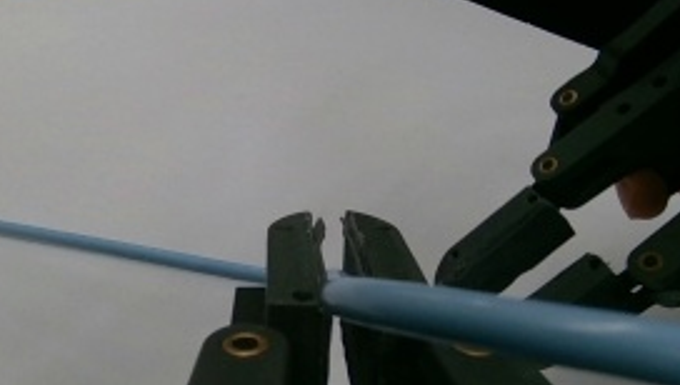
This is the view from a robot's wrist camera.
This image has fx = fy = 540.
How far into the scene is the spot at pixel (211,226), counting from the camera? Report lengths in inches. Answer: 9.4 in
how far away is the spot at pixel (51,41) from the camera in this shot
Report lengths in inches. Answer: 13.2 in
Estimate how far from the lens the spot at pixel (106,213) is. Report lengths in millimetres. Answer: 233 mm
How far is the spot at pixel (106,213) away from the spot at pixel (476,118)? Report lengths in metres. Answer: 0.231 m
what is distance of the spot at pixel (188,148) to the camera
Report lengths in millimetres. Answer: 279 mm
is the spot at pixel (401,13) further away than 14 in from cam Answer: Yep
